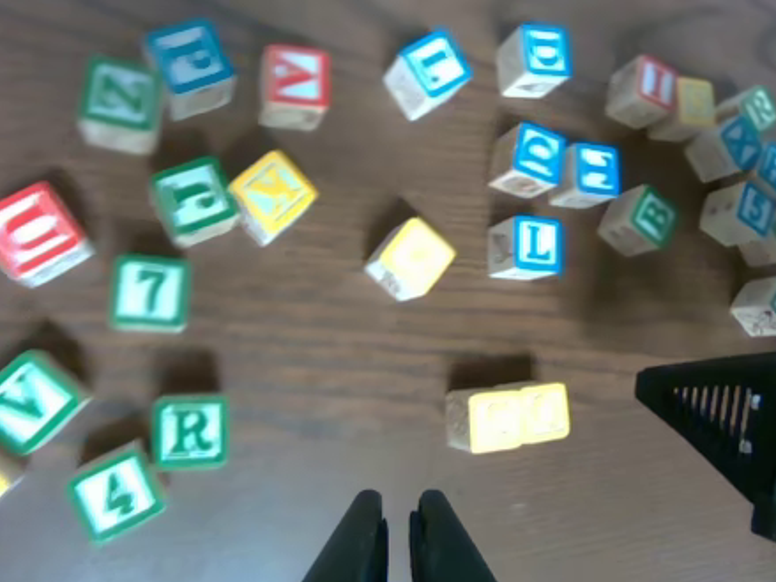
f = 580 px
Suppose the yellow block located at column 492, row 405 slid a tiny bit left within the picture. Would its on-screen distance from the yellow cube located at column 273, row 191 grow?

no

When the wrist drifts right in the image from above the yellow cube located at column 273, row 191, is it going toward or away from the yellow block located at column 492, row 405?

toward

